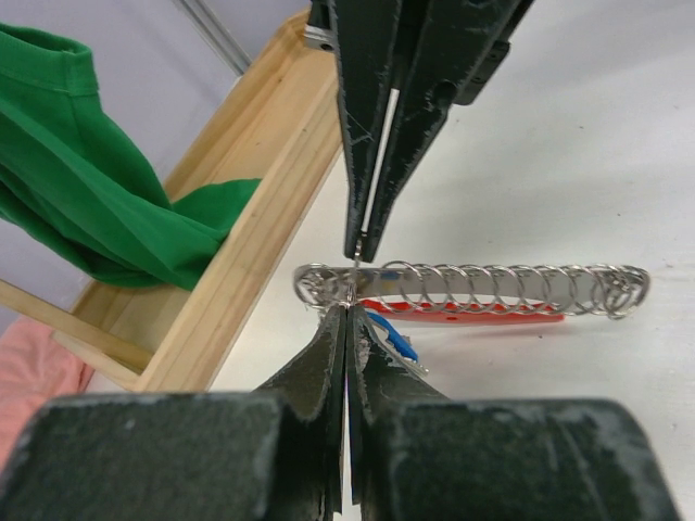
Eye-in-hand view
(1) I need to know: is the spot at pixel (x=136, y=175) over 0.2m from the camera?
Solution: yes
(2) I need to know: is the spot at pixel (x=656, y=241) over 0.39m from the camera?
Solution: no
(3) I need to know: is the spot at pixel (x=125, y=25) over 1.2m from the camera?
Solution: no
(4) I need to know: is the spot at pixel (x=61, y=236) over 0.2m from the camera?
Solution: yes
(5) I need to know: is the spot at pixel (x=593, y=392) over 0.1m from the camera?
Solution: yes
